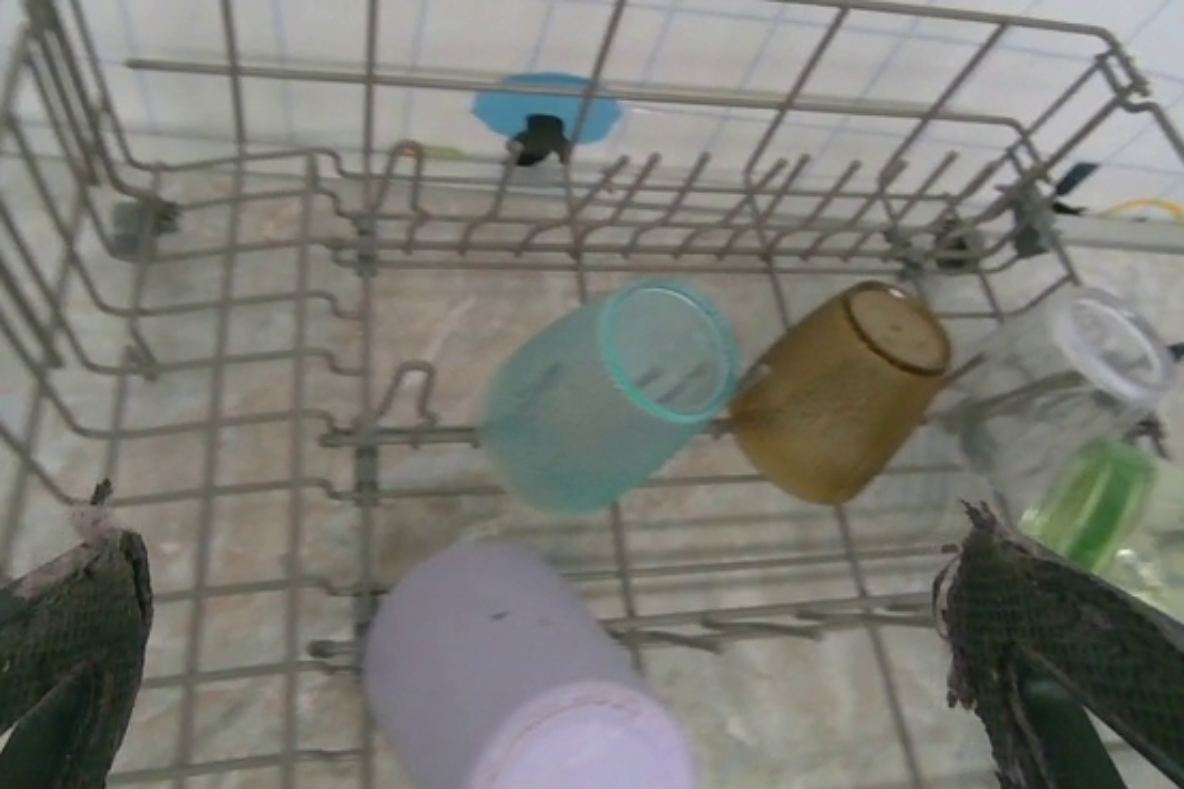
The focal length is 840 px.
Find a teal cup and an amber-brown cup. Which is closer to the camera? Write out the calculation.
Teal cup: at (608, 398), depth ≈ 28.3 cm
Amber-brown cup: at (840, 390), depth ≈ 33.2 cm
Compare the depths: 28.3 < 33.2
Closer: teal cup
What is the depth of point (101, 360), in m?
0.40
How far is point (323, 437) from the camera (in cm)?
35.9
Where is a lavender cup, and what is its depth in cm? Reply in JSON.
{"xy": [520, 689], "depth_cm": 20.6}
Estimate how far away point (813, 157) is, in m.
0.55
